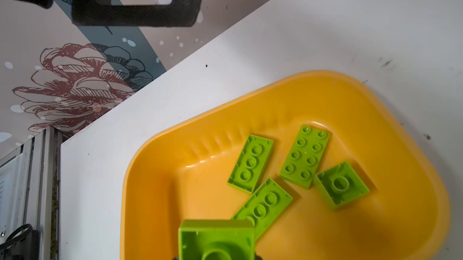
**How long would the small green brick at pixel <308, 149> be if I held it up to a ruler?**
~65 mm

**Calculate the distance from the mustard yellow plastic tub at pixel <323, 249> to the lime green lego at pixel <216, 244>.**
~147 mm

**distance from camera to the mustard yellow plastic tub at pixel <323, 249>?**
~179 mm

